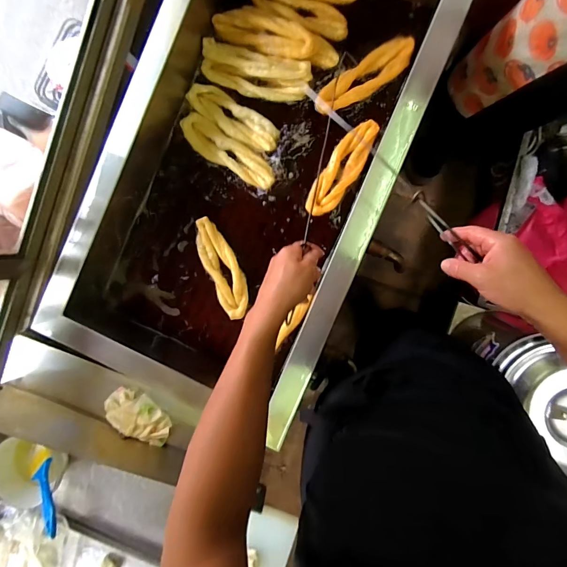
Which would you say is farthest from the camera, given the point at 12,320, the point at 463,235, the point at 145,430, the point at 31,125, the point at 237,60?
the point at 31,125

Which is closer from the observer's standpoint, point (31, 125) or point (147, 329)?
point (147, 329)

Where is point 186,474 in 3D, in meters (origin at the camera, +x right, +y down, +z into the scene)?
(-0.099, 0.187, 0.381)

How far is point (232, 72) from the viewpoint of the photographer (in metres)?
0.71

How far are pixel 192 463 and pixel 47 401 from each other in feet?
1.99

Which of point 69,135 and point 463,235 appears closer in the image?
point 463,235

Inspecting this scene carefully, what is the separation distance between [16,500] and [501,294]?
967 millimetres

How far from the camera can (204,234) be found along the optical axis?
780 millimetres

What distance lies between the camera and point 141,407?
77.1 cm

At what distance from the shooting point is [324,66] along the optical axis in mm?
705

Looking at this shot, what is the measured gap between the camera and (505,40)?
0.63 m

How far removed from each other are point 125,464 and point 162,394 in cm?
13.9

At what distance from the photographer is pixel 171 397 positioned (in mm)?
748

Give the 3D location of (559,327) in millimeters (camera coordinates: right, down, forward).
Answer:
(279, 39, 357)

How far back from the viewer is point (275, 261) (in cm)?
49.4

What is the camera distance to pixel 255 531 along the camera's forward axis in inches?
28.23

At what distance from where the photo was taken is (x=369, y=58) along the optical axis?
68.9 centimetres

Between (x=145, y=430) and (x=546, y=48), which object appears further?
(x=145, y=430)

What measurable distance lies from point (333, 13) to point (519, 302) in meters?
0.69

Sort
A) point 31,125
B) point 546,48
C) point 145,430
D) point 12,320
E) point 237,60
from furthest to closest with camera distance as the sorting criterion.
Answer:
1. point 31,125
2. point 12,320
3. point 145,430
4. point 237,60
5. point 546,48

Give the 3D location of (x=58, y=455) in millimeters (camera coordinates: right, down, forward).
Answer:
(-447, 331, 741)

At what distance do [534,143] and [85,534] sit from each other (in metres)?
1.56

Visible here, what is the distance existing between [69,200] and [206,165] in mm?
339
